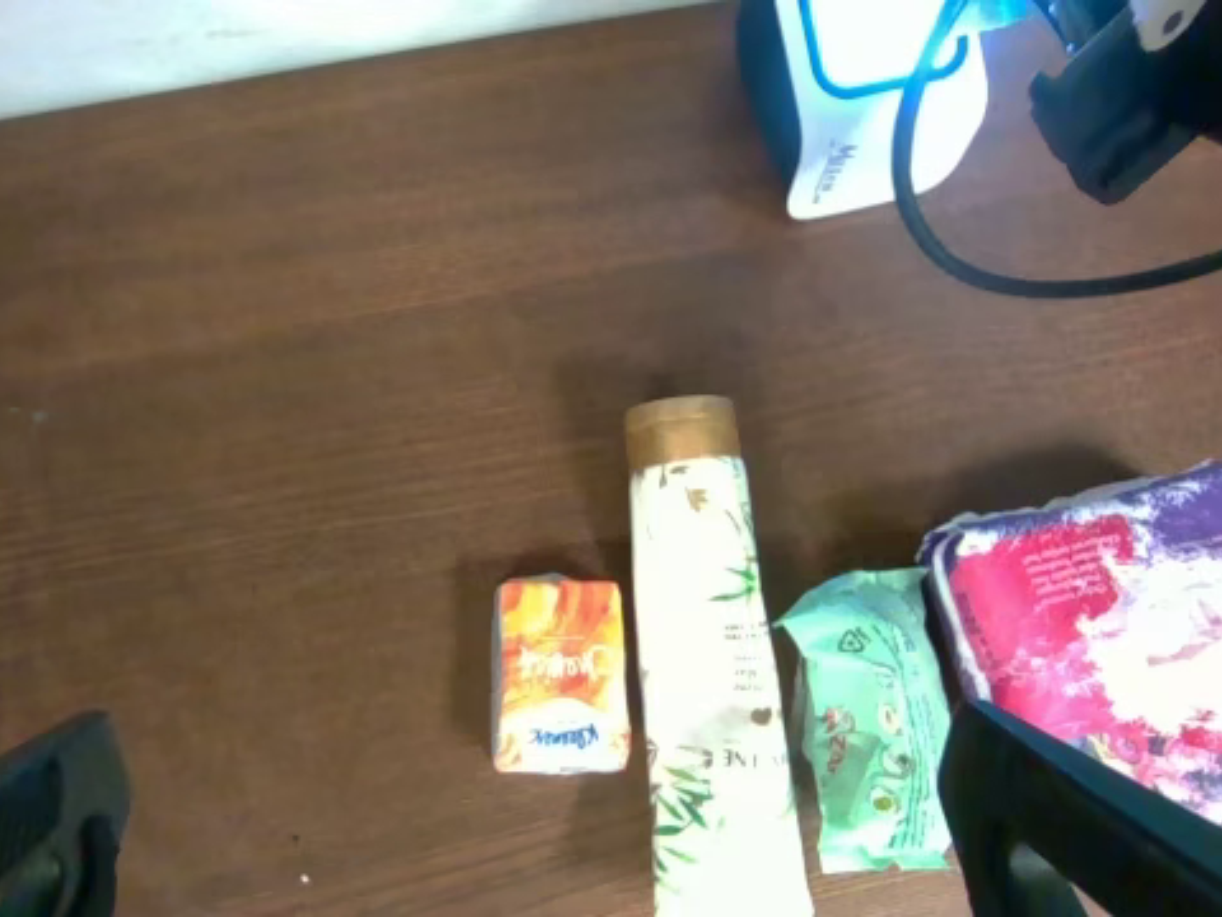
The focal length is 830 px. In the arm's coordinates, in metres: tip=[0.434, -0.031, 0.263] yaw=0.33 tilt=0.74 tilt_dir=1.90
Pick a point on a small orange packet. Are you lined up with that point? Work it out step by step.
Small orange packet: at (563, 727)
Where the gripper would land if it went straight down: (537, 720)
Gap right in the picture ≈ 0.011 m
Gap up in the picture ≈ -0.003 m
Picture right, in the arm's axes = (cos(yaw), sin(yaw)) = (cos(0.33), sin(0.33)) = (0.946, 0.324)
Picture up, in the arm's axes = (-sin(yaw), cos(yaw)) = (-0.324, 0.946)
Move = gap right × picture right + gap up × picture up = 0.011 × (0.946, 0.324) + (-0.003) × (-0.324, 0.946) = (0.011, 0.001) m
Goal = tip + move = (0.434, -0.031) + (0.011, 0.001) = (0.445, -0.030) m
Distance to move = √(0.011² + 0.001²) = 0.011 m
Lined up (within 0.02 m)? 0.011 < 0.02, so yes
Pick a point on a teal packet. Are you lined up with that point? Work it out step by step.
Teal packet: at (874, 711)
Where the gripper would land if it went straight down: (537, 720)
Gap right in the picture ≈ 0.128 m
Gap up in the picture ≈ 0.004 m
Picture right, in the arm's axes = (cos(yaw), sin(yaw)) = (cos(0.33), sin(0.33)) = (0.946, 0.324)
Picture up, in the arm's axes = (-sin(yaw), cos(yaw)) = (-0.324, 0.946)
Move = gap right × picture right + gap up × picture up = 0.128 × (0.946, 0.324) + 0.004 × (-0.324, 0.946) = (0.120, 0.045) m
Goal = tip + move = (0.434, -0.031) + (0.120, 0.045) = (0.554, 0.014) m
Distance to move = √(0.120² + 0.045²) = 0.128 m
Lined up (within 0.02 m)? 0.128 ≥ 0.02, so no
